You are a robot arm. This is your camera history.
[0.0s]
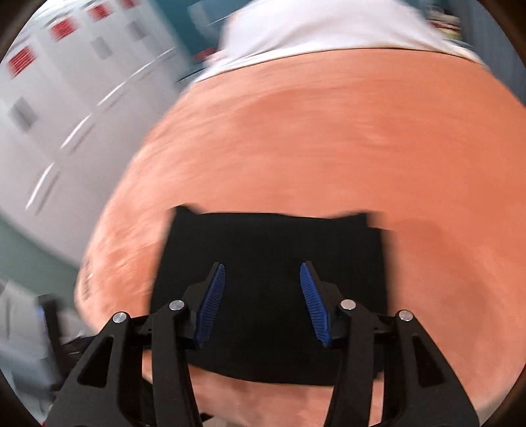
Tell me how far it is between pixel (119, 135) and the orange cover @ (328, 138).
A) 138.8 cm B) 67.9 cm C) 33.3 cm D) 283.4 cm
A) 138.8 cm
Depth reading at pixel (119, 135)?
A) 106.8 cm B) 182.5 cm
A) 106.8 cm
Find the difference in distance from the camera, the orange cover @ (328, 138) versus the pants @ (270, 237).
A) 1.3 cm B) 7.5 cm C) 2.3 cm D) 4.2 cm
B) 7.5 cm
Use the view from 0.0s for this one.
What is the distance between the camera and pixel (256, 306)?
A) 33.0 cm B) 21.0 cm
B) 21.0 cm
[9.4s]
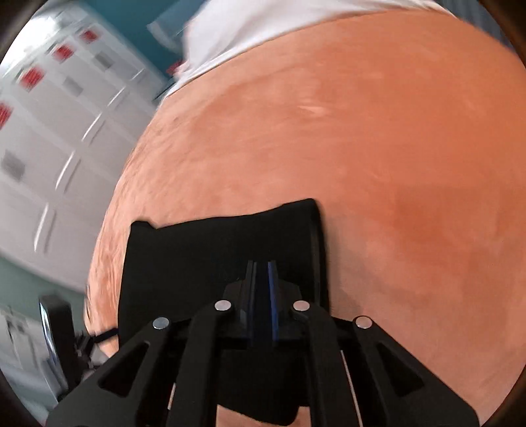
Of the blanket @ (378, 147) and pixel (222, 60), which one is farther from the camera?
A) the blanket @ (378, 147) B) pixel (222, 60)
B) pixel (222, 60)
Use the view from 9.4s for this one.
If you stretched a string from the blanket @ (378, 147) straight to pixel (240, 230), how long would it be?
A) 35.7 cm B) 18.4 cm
B) 18.4 cm
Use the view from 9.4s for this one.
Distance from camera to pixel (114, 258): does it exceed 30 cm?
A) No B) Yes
B) Yes
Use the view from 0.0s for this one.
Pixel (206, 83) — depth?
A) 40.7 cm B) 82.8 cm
B) 82.8 cm
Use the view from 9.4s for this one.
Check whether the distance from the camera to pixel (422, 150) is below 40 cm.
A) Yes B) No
A) Yes
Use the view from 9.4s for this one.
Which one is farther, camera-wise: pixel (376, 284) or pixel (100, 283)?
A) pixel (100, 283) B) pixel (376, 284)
A) pixel (100, 283)
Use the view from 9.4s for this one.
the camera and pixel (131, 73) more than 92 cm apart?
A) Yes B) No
A) Yes
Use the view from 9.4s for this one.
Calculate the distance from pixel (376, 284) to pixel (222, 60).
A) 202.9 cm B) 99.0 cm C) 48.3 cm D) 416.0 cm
B) 99.0 cm
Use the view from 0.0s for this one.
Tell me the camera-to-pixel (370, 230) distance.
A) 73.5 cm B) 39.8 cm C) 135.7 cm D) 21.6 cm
D) 21.6 cm
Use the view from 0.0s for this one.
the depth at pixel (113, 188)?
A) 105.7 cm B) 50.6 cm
A) 105.7 cm
